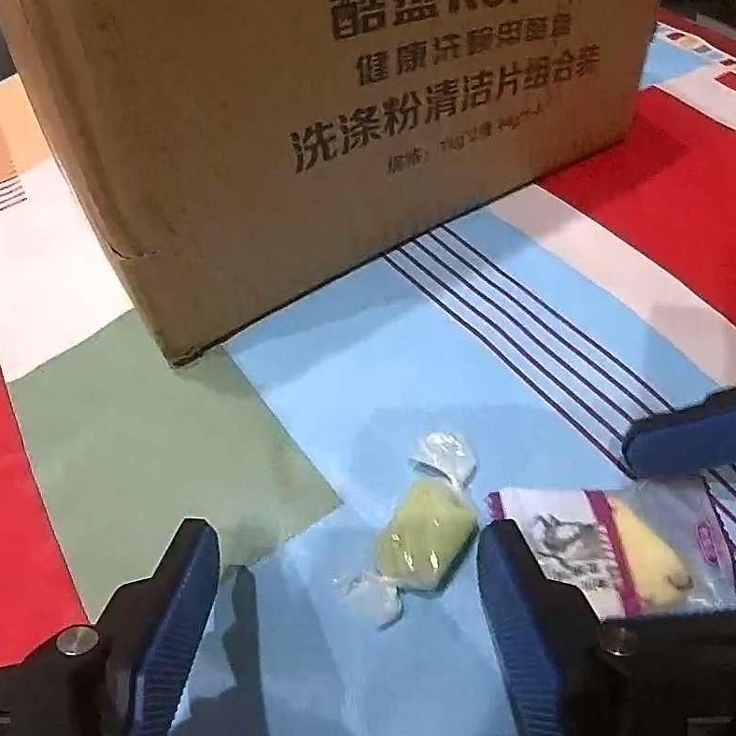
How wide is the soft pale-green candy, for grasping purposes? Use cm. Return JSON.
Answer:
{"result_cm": 1.8}
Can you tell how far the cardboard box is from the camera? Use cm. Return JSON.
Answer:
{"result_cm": 11.6}
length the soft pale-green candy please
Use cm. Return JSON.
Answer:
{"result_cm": 2.6}
